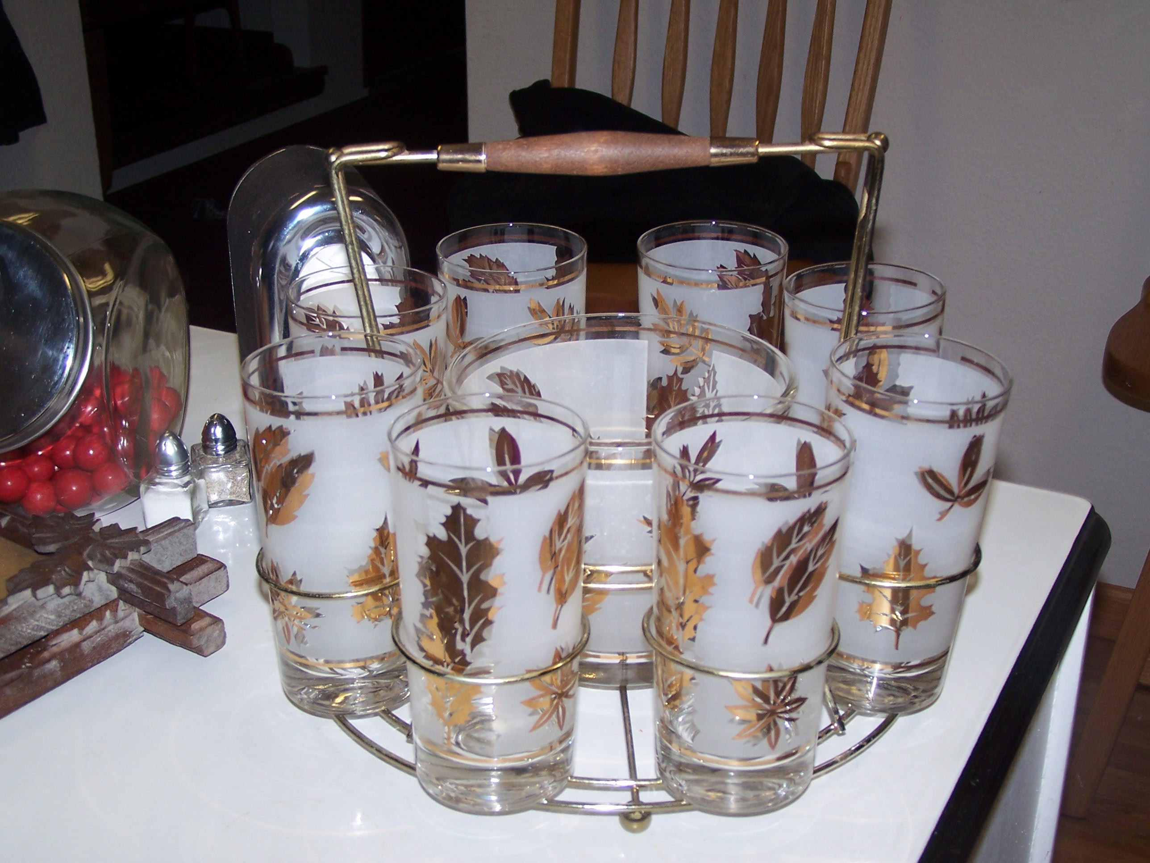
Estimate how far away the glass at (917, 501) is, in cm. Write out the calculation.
Endpoints: (917, 336), (917, 711)
Actual size ≈ 15.2 cm
Apparent size = 711 - 336 = 375 px
Focal length ≈ 1690 px
Distance from the camera = focal length × actual size / apparent size = 1690 × 15.2 / 375 = 68.5 cm
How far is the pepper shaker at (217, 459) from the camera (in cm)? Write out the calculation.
Endpoints: (216, 413), (226, 505)
Actual size ≈ 4.9 cm
Apparent size = √((226 - 216)² + (505 - 413)²) = 93 px
Distance from the camera = focal length × actual size / apparent size = 1690 × 4.9 / 93 = 89.0 cm
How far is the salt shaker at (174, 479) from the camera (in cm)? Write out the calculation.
Endpoints: (169, 431), (169, 518)
Actual size ≈ 4.5 cm
Apparent size = 518 - 431 = 87 px
Distance from the camera = focal length × actual size / apparent size = 1690 × 4.5 / 87 = 87.4 cm
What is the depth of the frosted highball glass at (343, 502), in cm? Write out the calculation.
Endpoints: (331, 335), (331, 717)
Actual size ≈ 15.4 cm
Apparent size = 717 - 335 = 382 px
Distance from the camera = focal length × actual size / apparent size = 1690 × 15.4 / 382 = 68.1 cm
